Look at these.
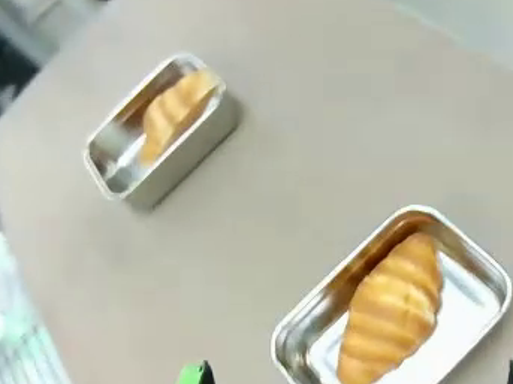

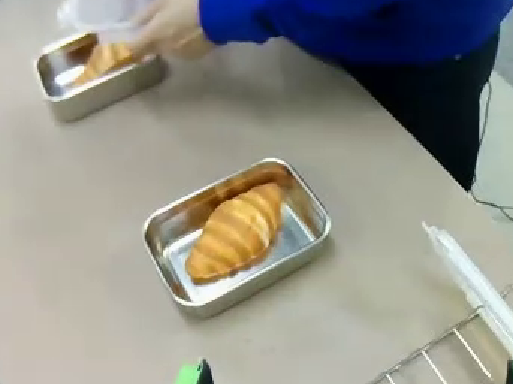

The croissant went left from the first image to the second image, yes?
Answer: yes
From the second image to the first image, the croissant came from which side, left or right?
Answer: left
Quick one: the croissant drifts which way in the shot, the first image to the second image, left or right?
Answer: left
